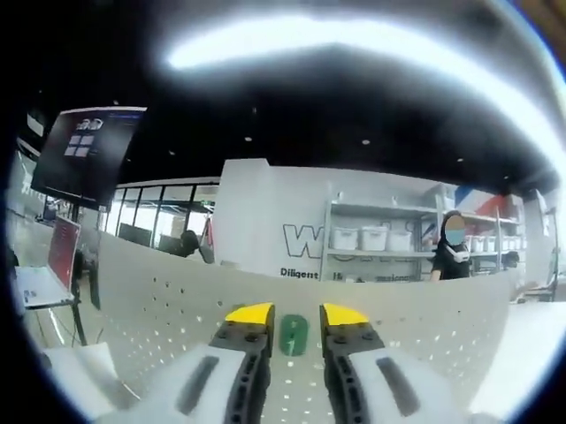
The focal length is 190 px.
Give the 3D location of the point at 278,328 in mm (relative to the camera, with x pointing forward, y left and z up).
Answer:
(149, 15, -102)

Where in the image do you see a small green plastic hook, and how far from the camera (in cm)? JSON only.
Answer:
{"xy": [294, 336], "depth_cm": 14.5}

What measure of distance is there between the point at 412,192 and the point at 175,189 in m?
4.94

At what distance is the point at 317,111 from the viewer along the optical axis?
6.458ft

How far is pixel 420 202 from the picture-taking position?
2522 mm

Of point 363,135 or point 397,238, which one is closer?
point 397,238

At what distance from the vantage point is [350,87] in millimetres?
1584

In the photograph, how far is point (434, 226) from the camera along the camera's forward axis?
2241mm

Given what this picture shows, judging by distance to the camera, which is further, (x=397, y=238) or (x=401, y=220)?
(x=401, y=220)

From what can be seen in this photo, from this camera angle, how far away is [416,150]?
222.1 centimetres

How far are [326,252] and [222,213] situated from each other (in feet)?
5.43

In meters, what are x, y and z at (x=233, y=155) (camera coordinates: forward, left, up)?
(2.889, 1.007, 1.013)

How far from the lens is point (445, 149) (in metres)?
2.00

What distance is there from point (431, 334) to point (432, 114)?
8.352ft

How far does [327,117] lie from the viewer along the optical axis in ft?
6.68

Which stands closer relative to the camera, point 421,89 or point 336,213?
point 421,89

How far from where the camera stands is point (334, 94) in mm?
1696

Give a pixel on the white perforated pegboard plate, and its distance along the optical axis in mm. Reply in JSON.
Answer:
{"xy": [159, 309], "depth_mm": 165}

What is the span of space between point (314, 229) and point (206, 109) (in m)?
2.25
